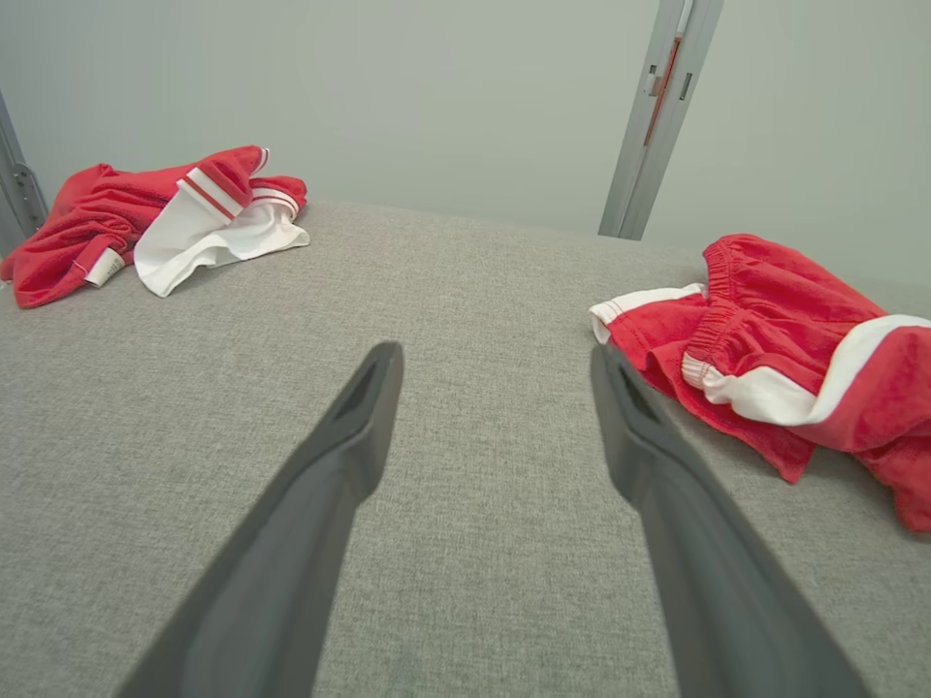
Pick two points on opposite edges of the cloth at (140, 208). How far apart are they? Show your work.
Real size ~ 19.5 cm
Endpoints: (1, 262), (267, 160)
Size in pixels = sqrt((267 - 1)**2 + (262 - 160)**2) = 285 px
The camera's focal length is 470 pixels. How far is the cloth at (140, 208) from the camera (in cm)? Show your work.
Depth = focal length * real size / size in pixels = 470 * 19.5 / 285 = 32.2 cm
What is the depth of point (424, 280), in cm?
33.8
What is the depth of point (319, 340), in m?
0.273
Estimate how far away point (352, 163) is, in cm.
73.3
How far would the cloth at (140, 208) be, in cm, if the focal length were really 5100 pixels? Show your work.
Depth = focal length * real size / size in pixels = 5100 * 19.5 / 285 = 348.9 cm
